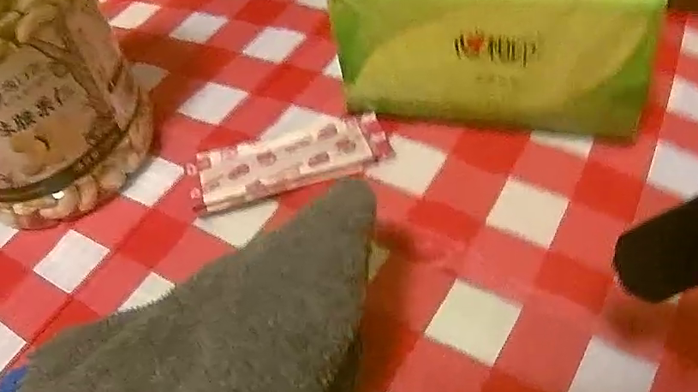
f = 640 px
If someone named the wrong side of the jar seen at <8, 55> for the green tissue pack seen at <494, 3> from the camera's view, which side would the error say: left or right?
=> left
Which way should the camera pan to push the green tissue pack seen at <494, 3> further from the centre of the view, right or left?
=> left
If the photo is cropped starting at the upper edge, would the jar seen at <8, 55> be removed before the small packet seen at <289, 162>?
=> yes
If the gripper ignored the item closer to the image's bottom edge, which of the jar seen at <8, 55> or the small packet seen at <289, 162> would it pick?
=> the jar
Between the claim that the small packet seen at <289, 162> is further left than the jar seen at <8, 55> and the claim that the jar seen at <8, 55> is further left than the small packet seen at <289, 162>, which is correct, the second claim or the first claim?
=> the second claim
